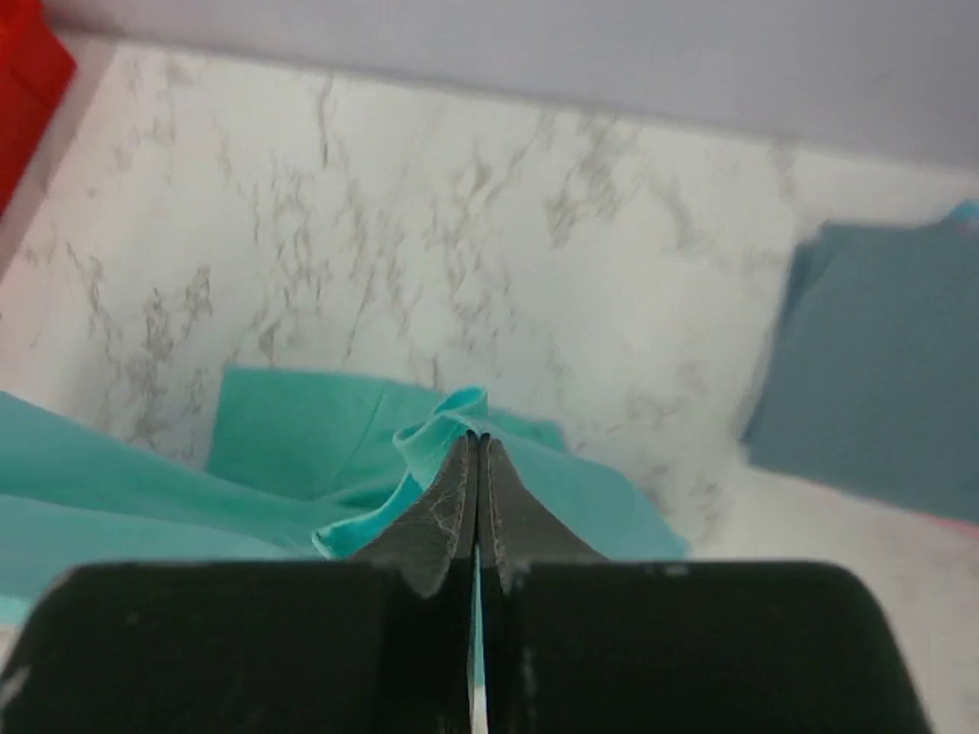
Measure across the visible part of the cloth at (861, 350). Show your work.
Physical size ≈ 18.8 cm
Opposite edges: (861, 227), (861, 496)
Size in the image = 496 - 227 = 269 px
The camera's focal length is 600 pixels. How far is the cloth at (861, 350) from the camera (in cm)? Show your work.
Depth = focal length · physical size / size in the image = 600 · 18.8 / 269 = 41.9 cm
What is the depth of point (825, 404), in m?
0.401
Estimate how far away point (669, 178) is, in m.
0.517
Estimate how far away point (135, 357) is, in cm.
51.6
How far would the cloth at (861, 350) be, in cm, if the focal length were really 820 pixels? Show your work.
Depth = focal length · physical size / size in the image = 820 · 18.8 / 269 = 57.3 cm
